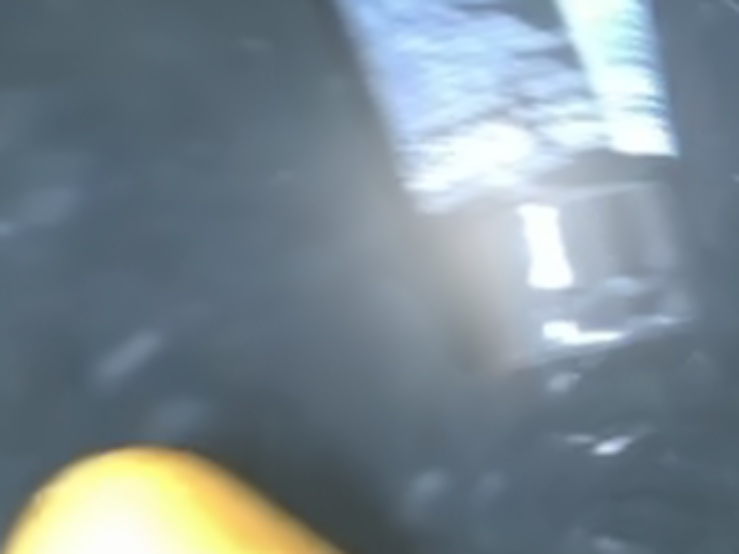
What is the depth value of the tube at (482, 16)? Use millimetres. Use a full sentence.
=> From where the picture was taken, the tube at (482, 16) is about 219 mm away.
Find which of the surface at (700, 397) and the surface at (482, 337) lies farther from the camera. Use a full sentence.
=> Looking at the surface at (700, 397) and the surface at (482, 337), the one further back is the surface at (700, 397).
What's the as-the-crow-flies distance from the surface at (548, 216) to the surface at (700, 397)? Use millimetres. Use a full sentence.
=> The actual distance between the surface at (548, 216) and the surface at (700, 397) is close to 78 mm.
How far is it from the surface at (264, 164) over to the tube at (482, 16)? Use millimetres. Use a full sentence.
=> The 3D distance between the surface at (264, 164) and the tube at (482, 16) comes to 53 mm.
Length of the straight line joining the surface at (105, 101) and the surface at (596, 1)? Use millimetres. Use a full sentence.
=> The estimated distance from the surface at (596, 1) to the surface at (105, 101) is 95 mm.
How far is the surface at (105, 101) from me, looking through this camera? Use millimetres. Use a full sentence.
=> The image puts the surface at (105, 101) at a depth of 234 mm.
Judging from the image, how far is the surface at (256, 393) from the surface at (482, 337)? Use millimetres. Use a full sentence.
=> A straight line from the surface at (256, 393) to the surface at (482, 337) would be 52 mm long.
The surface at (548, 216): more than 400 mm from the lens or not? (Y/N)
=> N
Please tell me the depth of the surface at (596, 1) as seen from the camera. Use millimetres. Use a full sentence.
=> In camera coordinates, the surface at (596, 1) has a depth of 224 mm.
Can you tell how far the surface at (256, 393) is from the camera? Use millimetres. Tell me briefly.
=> The depth at the surface at (256, 393) is 244 mm.
